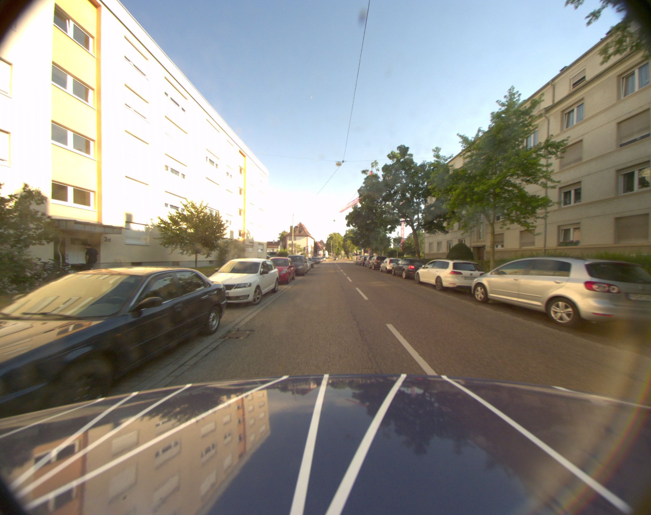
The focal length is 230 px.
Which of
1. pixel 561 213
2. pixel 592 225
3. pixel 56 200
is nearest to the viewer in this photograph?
pixel 56 200

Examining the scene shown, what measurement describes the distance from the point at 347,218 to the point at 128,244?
2289 cm

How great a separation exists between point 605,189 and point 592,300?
58.0 ft

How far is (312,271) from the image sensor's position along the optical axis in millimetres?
25350

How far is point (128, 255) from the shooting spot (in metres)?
14.1

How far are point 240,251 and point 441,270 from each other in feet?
66.9

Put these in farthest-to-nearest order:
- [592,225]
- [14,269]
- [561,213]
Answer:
[561,213]
[592,225]
[14,269]

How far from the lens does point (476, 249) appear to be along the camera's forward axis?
28.8 metres

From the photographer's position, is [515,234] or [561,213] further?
[515,234]

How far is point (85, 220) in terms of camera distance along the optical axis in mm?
12021

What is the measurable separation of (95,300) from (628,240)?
24.6 m

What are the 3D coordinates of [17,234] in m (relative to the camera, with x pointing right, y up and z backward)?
(-10.95, 0.91, -8.10)

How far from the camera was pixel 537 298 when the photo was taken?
5.62 meters

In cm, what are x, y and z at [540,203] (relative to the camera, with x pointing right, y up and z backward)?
(1157, 308, -1239)

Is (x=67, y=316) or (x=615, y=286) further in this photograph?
(x=615, y=286)

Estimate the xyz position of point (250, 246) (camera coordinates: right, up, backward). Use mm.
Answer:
(-9893, 1701, -29430)

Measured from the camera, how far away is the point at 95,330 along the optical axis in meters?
2.55

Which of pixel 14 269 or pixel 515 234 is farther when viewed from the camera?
pixel 515 234

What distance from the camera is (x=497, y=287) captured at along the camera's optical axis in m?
6.93

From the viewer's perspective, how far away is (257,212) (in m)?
34.7

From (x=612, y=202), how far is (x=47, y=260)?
3146cm

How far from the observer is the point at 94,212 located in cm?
1245

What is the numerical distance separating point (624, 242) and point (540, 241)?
5.71 meters
